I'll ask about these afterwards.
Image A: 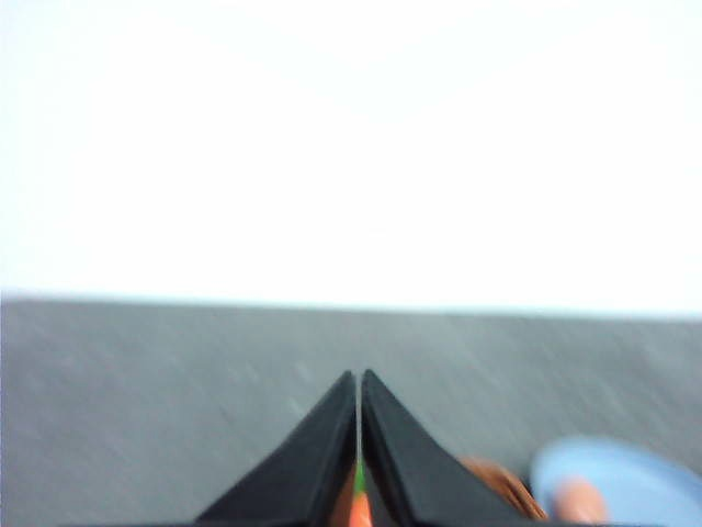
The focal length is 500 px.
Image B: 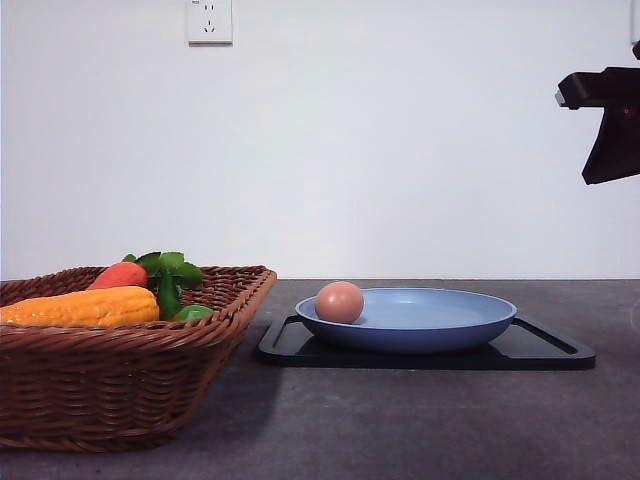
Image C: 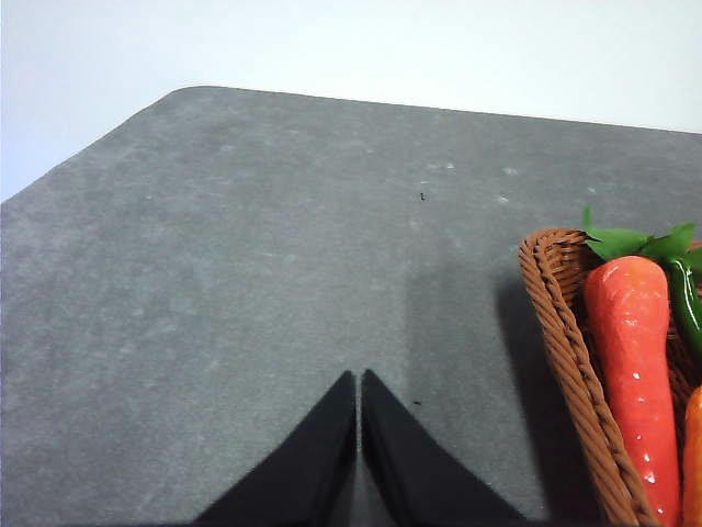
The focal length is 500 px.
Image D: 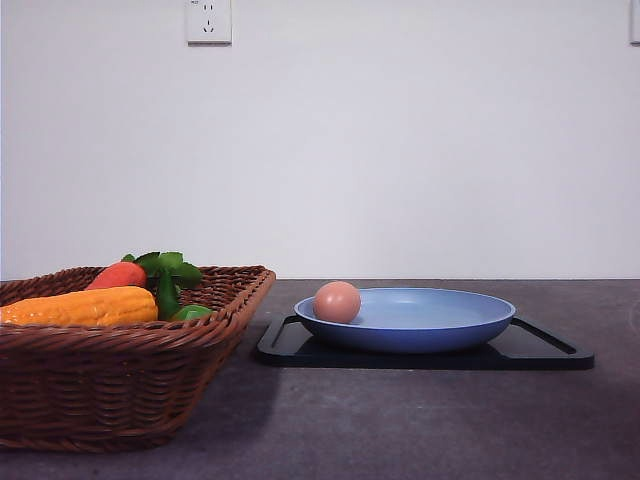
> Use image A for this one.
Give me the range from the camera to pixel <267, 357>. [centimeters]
about 66.9 cm
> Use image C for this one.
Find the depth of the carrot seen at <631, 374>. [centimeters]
about 23.7 cm
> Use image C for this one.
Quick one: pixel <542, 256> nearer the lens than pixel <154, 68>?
yep
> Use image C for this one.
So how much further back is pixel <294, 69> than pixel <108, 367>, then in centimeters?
about 42.3 cm
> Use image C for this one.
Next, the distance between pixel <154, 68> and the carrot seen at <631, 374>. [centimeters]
about 72.0 cm
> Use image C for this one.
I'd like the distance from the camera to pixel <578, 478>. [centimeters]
about 24.3 cm
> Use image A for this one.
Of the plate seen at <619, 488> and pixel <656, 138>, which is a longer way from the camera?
pixel <656, 138>
